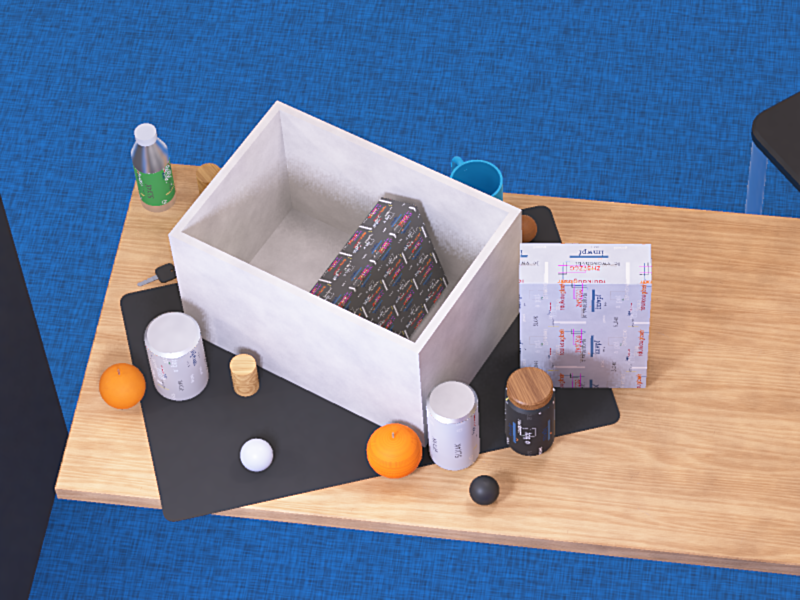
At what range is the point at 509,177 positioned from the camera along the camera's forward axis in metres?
4.637

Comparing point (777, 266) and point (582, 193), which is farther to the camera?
point (582, 193)

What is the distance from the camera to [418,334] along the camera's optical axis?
345.1 cm

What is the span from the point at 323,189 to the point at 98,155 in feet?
4.254

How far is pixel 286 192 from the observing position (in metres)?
3.546

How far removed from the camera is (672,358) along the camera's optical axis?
11.199 feet

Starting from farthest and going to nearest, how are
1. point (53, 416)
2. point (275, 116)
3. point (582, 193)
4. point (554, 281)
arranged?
point (582, 193) → point (53, 416) → point (275, 116) → point (554, 281)

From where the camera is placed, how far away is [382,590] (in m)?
4.150

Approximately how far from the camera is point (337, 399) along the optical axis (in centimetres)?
338.3

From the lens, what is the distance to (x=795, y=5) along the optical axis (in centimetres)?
484.8

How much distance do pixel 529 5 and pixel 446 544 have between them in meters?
1.201

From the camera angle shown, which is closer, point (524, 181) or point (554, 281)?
point (554, 281)

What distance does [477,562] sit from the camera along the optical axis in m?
4.172

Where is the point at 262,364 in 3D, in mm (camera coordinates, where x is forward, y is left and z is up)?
(3427, 186, -87)

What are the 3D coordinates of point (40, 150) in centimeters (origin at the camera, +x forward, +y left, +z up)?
(472.6, 67.1, 27.9)

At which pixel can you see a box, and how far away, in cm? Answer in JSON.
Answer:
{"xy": [386, 270], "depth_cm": 334.9}

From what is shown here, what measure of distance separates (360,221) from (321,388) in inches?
10.46

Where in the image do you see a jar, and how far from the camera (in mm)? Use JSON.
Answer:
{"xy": [530, 411], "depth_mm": 3243}

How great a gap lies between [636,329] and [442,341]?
0.838 feet
